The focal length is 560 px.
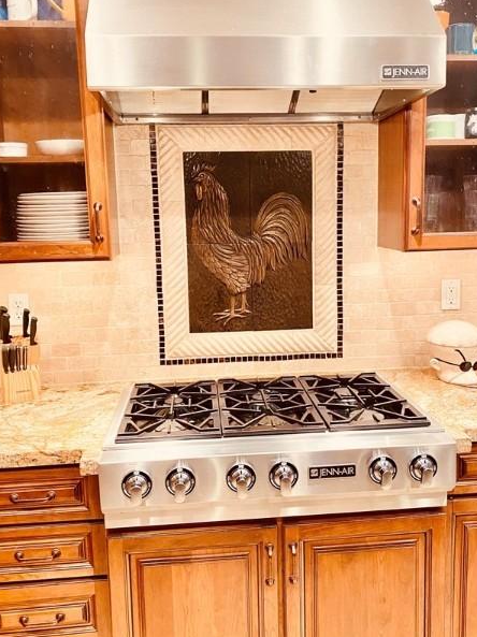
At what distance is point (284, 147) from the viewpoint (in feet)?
7.19

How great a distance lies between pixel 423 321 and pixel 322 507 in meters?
1.00

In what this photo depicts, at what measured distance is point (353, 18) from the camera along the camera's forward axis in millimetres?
1572

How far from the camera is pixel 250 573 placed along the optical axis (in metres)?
1.70

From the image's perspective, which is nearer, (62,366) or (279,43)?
(279,43)

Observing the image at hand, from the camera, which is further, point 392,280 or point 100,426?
point 392,280

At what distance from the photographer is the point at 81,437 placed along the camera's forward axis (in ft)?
5.68

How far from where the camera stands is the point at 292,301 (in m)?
2.30

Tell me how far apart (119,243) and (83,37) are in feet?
2.40

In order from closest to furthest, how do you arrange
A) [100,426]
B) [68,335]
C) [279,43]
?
[279,43]
[100,426]
[68,335]

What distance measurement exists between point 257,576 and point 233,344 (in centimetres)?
90

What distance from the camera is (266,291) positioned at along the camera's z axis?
2288mm

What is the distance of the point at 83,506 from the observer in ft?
5.52

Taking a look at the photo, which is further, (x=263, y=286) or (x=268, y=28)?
(x=263, y=286)

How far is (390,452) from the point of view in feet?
5.34

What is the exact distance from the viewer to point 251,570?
5.57ft

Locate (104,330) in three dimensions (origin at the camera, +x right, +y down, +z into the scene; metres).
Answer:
(-0.53, 0.05, 2.26)

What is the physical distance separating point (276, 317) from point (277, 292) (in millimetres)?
102

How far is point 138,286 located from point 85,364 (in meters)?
0.38

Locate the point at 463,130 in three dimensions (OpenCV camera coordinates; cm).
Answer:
(81, -68, 198)

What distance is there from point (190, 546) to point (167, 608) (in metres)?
0.20

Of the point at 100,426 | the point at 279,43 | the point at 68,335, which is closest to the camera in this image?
the point at 279,43

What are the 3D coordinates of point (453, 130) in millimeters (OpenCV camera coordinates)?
(769, -671, 1969)
